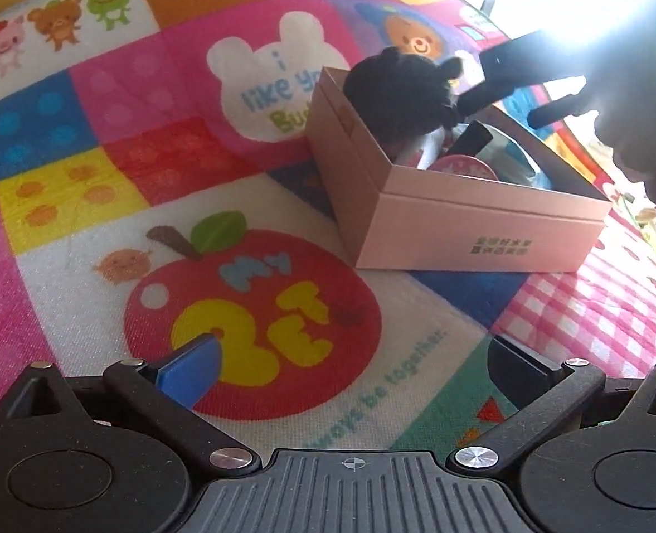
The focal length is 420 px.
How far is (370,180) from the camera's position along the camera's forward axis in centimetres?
22.9

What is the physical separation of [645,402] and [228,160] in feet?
1.034

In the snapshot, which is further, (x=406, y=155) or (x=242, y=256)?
(x=406, y=155)

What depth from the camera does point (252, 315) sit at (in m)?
0.204

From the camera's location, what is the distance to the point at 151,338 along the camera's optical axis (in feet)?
0.582

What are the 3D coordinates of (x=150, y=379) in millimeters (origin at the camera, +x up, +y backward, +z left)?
(-30, -102, 47)

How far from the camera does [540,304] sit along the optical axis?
0.261 m

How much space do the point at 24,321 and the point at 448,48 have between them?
53.9 centimetres

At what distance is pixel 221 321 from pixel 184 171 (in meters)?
0.147

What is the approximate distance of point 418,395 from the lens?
0.187 meters

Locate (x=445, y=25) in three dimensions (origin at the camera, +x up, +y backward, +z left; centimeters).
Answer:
(34.0, -50.6, -16.4)

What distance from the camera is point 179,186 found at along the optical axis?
0.908 ft

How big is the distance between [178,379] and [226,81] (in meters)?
0.326

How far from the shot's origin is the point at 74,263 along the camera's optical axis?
7.83 inches

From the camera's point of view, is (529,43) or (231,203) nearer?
(529,43)

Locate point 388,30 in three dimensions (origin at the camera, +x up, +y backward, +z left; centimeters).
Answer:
(27.9, -43.7, -6.9)

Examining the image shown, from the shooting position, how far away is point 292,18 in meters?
0.387

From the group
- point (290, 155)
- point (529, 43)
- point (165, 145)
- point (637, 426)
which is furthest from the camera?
point (290, 155)

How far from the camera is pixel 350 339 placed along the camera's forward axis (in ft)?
0.676

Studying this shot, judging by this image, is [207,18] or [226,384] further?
[207,18]

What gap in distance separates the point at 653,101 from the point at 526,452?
20.2 cm

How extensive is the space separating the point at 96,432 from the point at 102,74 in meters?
0.354

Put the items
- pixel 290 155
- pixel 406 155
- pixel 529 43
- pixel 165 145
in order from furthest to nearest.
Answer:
pixel 290 155
pixel 165 145
pixel 406 155
pixel 529 43
